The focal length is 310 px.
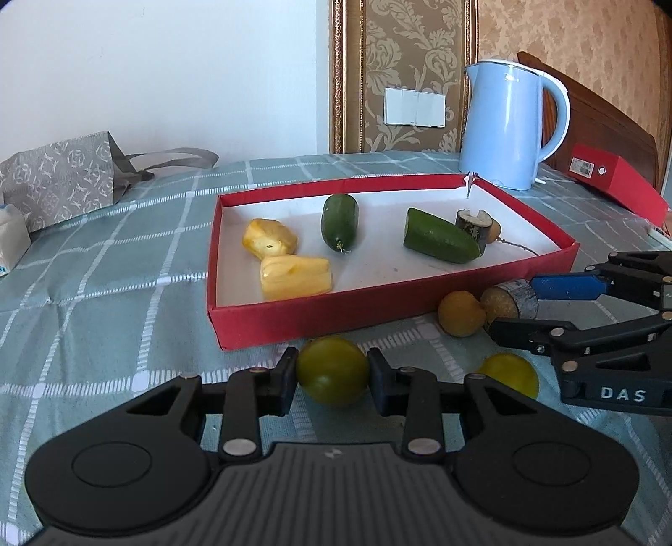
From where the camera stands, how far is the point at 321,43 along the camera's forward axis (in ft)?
1.850

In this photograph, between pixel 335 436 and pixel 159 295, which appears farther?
pixel 159 295

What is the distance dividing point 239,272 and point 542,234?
0.300 m

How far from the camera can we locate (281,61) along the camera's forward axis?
0.599 metres

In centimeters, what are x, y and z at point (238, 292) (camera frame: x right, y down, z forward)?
(-6.8, 0.9, 22.1)

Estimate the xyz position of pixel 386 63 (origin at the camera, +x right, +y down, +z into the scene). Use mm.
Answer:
(122, -495, 586)

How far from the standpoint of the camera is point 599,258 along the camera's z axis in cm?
28.2

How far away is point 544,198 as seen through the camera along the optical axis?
0.448 m

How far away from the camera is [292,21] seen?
1.791 feet

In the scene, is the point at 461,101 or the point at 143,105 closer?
the point at 143,105

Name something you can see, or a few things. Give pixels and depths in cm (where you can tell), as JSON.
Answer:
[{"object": "checked cloth", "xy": [105, 294], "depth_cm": 21.7}, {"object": "grey gift bag", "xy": [63, 177]}, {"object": "yellow longan", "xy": [461, 313], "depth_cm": 18.0}, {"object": "red box", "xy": [615, 181]}, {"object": "green-yellow plum", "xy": [333, 371], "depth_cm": 12.6}, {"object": "grey sugarcane stub", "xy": [510, 299], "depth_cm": 17.5}]

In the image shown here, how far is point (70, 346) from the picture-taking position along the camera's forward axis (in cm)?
16.6

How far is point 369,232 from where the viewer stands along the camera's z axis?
29.8 cm

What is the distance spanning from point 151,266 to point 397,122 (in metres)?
0.642

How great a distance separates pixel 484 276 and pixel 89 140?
0.514 metres

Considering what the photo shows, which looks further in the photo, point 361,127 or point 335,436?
point 361,127

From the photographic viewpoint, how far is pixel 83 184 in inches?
13.63

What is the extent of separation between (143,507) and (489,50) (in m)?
1.084
